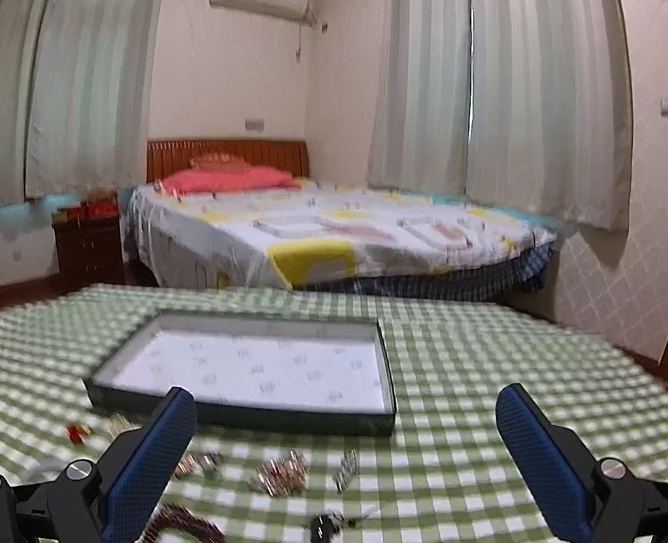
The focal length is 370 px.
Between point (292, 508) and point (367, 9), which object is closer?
point (292, 508)

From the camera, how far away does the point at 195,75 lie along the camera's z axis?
7.821 feet

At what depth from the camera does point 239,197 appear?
1.897 metres

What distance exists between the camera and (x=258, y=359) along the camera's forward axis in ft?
1.501

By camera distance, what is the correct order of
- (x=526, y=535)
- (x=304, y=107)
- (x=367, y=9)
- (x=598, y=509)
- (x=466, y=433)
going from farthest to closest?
(x=304, y=107)
(x=367, y=9)
(x=466, y=433)
(x=526, y=535)
(x=598, y=509)

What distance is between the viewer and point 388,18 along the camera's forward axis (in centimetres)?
197.0

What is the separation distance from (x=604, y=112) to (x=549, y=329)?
4.024ft

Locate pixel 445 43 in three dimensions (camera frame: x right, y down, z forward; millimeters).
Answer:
(619, -1301, 1753)

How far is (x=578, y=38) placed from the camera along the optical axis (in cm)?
115.7

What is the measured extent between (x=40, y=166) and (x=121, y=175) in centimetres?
60.1

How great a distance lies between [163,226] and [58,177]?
3.936ft

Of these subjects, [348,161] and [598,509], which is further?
[348,161]

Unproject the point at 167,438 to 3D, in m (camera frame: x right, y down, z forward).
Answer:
(-0.046, 0.045, 0.087)

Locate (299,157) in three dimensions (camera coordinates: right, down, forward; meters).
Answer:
(-0.294, -0.980, 3.069)

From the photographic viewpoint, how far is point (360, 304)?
0.710m

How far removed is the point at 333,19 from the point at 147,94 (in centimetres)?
161.6

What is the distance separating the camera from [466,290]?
1181 mm

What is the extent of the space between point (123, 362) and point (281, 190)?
2.049 metres

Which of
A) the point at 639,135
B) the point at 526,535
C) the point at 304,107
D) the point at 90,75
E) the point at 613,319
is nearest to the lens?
the point at 526,535

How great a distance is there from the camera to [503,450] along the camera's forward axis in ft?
0.970

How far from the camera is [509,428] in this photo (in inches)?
3.72

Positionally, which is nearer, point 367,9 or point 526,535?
point 526,535

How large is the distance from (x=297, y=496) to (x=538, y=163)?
1.692 m
